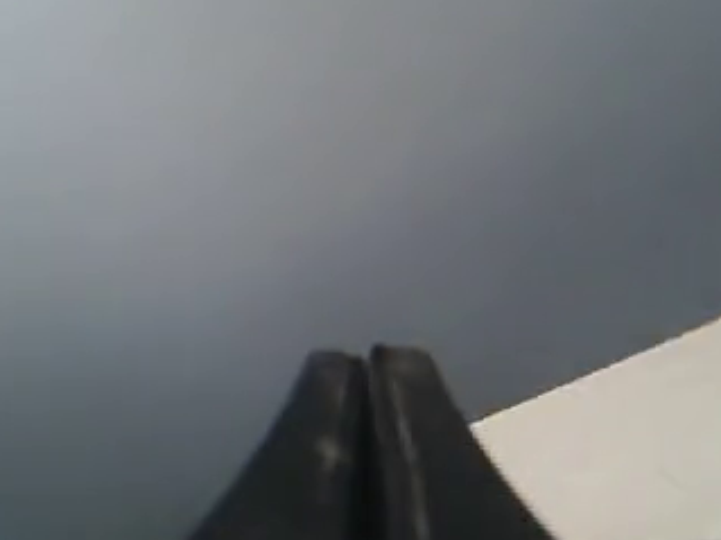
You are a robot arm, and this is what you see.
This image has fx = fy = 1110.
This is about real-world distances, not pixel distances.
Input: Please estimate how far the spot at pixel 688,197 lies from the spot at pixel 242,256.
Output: 382 mm.
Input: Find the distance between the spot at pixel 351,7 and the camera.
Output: 864 mm.
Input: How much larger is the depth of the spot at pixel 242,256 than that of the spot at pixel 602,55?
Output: 137 mm.
